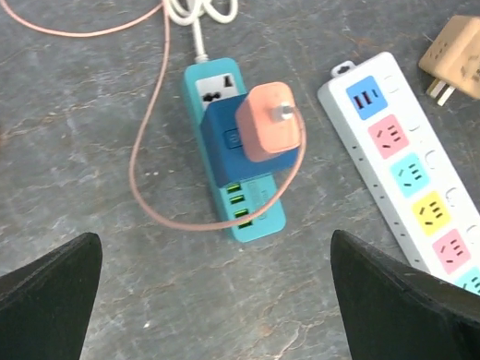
Putting the tan plug into the spot the teal power strip currently occupies means moving it which way in the image, right or left?
left

Is there more horizontal room between the tan plug and the left edge of the photo than between it and the right edge?
yes

Sweeping upward from the bottom border of the picture, would the teal power strip be reached after the dark blue adapter block @ x=234, y=168?
yes

